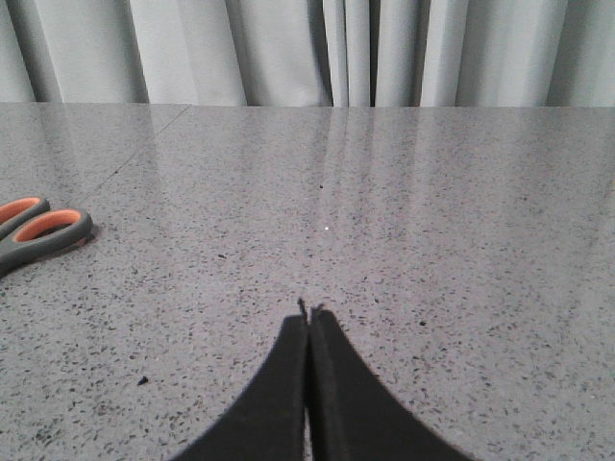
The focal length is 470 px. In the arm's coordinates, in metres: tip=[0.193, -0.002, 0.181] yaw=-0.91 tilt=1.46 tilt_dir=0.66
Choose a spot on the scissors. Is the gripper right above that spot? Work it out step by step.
Scissors: pixel (35, 230)
Going straight down, the gripper lands: below the image
Offset right in the image: about -0.178 m
Offset up in the image: about 0.183 m
Image right, in the arm's axes = (cos(yaw), sin(yaw)) = (cos(-0.91), sin(-0.91)) = (0.614, -0.790)
Image up, in the arm's axes = (-sin(yaw), cos(yaw)) = (0.790, 0.614)
Move = offset right * image right + offset up * image up = -0.178 * (0.614, -0.790) + 0.183 * (0.790, 0.614) = (0.035, 0.253) m
New position = tip + move = (0.193, -0.002) + (0.035, 0.253) = (0.228, 0.251) m
Length of the move = sqrt(0.035^2 + 0.253^2) = 0.255 m
Lined up (within 0.02 m)? 0.255 >= 0.02, so no
